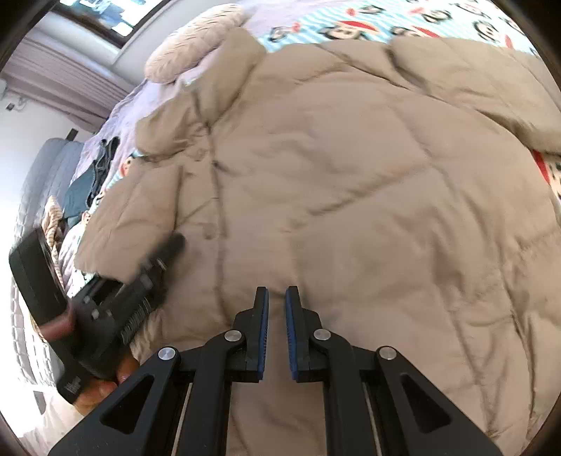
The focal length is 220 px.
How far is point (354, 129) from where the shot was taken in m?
0.152

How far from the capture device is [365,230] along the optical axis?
0.128 metres

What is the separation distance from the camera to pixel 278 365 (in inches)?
4.36

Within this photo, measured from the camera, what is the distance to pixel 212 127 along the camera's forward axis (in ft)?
0.661

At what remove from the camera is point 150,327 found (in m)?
0.145

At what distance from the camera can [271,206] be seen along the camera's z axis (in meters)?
0.147

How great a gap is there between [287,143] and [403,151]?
95 millimetres

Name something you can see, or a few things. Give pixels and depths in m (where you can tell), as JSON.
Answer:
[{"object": "dark garment", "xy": [95, 182]}, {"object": "large tan puffer coat", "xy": [351, 168], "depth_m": 0.144}]

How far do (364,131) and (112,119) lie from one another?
1.397 m

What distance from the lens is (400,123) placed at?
0.462 ft

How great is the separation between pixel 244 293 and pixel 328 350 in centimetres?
7.6

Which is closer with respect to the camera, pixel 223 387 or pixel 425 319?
pixel 223 387

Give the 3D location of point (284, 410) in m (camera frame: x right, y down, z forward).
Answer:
(0.003, 0.102, 0.096)

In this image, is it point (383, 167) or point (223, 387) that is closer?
point (223, 387)

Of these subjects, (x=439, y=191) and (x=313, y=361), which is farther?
(x=439, y=191)

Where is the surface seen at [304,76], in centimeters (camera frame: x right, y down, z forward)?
(2.8, -17.4, 18.7)

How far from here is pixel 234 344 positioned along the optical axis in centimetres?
6.9

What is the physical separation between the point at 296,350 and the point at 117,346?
0.426 feet
